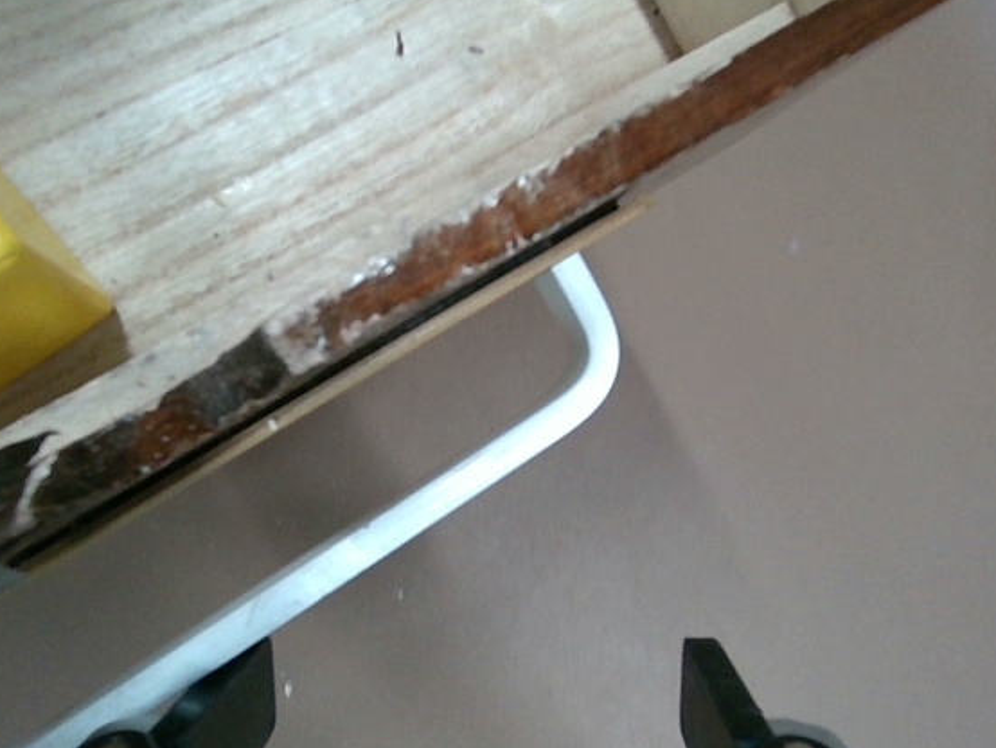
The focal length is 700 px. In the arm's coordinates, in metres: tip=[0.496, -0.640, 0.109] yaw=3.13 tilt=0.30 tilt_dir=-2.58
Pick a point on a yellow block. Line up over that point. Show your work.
Yellow block: at (11, 293)
Spot straight below the gripper: (412, 609)
Gap right in the picture ≈ -0.079 m
Gap up in the picture ≈ 0.079 m
Picture right, in the arm's axes = (cos(yaw), sin(yaw)) = (cos(3.13), sin(3.13)) = (-1.000, 0.012)
Picture up, in the arm's axes = (-sin(yaw), cos(yaw)) = (-0.012, -1.000)
Move = gap right * picture right + gap up * picture up = -0.079 * (-1.000, 0.012) + 0.079 * (-0.012, -1.000) = (0.078, -0.080) m
Target = tip + move = (0.496, -0.640) + (0.078, -0.080) = (0.574, -0.720) m
Distance to move = sqrt(0.078^2 + (-0.080)^2) = 0.112 m
Lined up before the move (within 0.02 m)? 0.112 >= 0.02, so no
